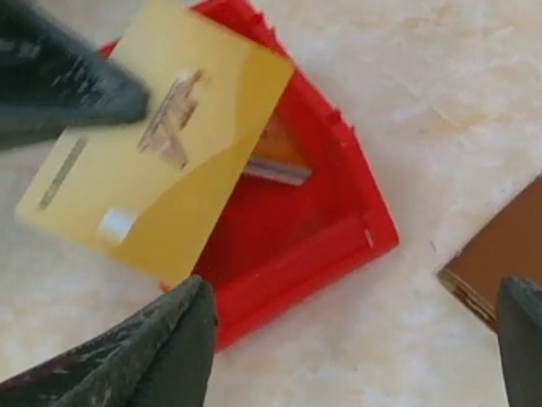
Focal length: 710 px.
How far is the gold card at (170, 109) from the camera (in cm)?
23.2
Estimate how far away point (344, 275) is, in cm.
37.8
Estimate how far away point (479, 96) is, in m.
0.470
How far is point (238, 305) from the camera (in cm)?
35.9
